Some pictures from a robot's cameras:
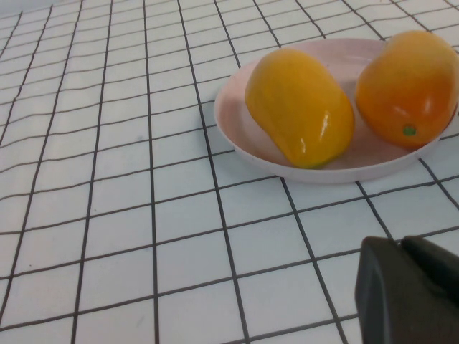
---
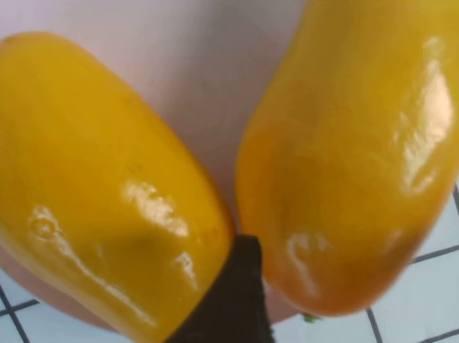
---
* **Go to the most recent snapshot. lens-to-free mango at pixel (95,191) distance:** 0.137 m.
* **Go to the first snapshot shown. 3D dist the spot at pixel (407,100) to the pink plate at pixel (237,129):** 0.135 m.
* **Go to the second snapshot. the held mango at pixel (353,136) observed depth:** 0.129 m.
